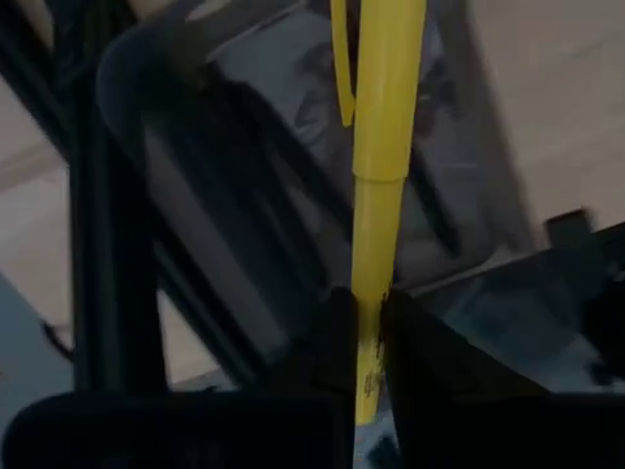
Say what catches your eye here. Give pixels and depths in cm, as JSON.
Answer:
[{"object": "yellow pen-like stick", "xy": [379, 155], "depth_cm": 8.5}]

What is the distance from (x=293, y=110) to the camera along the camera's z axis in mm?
234

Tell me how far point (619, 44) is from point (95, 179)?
25.5cm

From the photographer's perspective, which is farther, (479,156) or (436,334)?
(479,156)

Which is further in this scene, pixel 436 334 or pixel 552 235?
pixel 552 235

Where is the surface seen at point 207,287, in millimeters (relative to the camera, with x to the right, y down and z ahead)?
(-67, 34, 275)

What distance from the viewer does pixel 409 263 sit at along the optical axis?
0.266m

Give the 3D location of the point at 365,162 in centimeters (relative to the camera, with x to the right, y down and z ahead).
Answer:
(1.1, -1.5, 8.6)

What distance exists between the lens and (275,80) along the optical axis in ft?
0.752

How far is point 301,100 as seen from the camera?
232 mm

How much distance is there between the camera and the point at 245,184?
9.88 inches

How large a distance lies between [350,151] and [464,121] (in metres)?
0.065

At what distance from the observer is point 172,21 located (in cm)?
15.3

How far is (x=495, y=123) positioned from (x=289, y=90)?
11.5 centimetres

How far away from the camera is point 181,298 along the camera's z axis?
280 mm

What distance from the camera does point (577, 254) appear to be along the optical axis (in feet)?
0.834

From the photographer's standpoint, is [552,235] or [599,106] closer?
[599,106]

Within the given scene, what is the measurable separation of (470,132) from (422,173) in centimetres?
3.5
